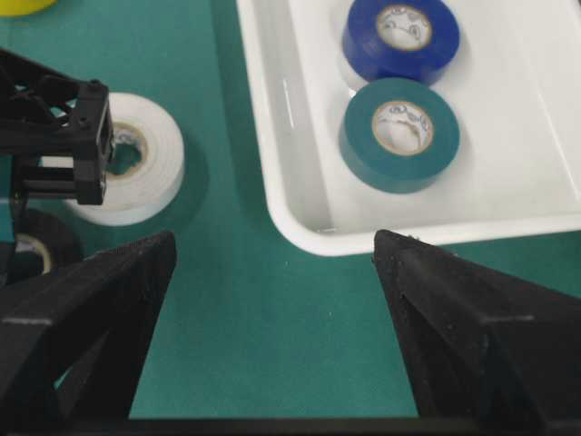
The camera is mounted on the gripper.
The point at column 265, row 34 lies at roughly 374 millimetres from the camera.
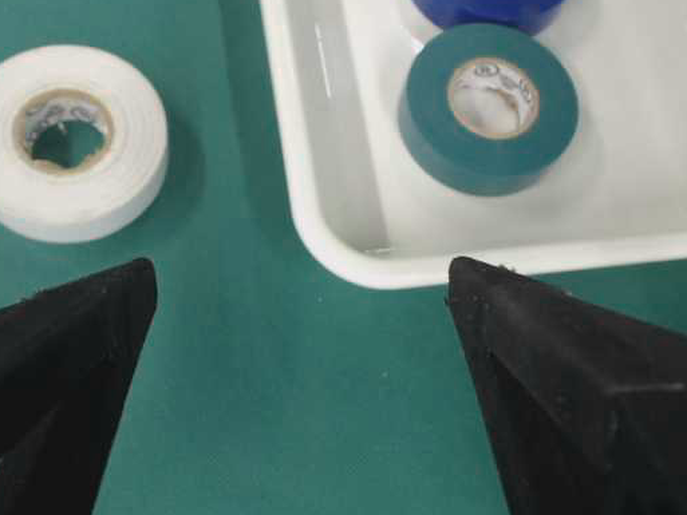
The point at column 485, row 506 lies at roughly 309 millimetres from the camera.
